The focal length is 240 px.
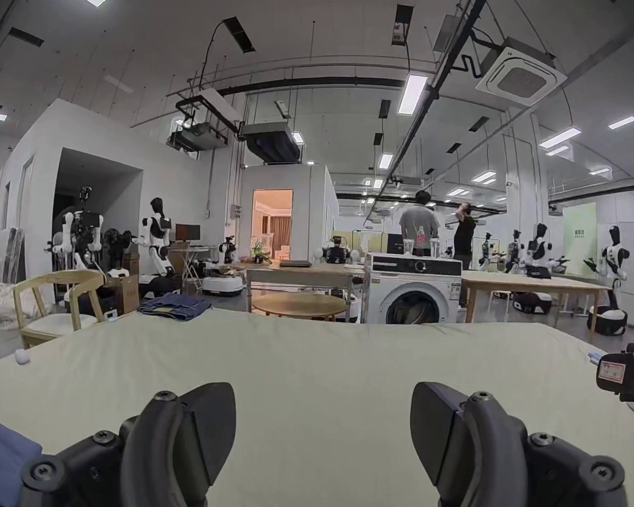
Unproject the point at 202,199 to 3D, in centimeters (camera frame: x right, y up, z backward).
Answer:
(-300.0, 147.3, -595.1)

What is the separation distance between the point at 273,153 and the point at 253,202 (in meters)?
1.55

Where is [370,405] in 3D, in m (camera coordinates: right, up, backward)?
(0.106, -0.295, -0.408)

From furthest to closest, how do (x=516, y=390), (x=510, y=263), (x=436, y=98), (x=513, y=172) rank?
(x=513, y=172) → (x=510, y=263) → (x=436, y=98) → (x=516, y=390)

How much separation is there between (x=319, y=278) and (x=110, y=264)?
417.9cm

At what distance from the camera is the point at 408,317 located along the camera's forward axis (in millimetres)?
1447

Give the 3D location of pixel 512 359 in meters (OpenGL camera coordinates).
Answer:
(0.614, -0.318, -0.551)

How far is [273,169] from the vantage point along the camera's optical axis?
21.351ft

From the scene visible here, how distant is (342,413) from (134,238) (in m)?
3.96

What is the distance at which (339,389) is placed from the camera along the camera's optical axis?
47.0 cm

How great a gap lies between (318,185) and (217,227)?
2.84 m

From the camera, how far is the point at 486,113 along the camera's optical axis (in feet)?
17.51

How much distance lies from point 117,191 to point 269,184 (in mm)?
3901

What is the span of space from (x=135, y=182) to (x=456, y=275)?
5.49 meters

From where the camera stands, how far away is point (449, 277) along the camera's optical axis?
4.386 ft

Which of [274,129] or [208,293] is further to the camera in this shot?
[274,129]

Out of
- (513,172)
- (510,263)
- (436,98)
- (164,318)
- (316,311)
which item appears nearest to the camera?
(164,318)

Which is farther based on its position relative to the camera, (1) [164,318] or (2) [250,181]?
(2) [250,181]

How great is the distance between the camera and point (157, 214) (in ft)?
10.51

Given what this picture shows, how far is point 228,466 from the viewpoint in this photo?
23.4cm

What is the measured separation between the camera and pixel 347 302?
1738mm

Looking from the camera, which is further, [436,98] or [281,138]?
[281,138]

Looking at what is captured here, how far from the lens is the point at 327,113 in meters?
6.85
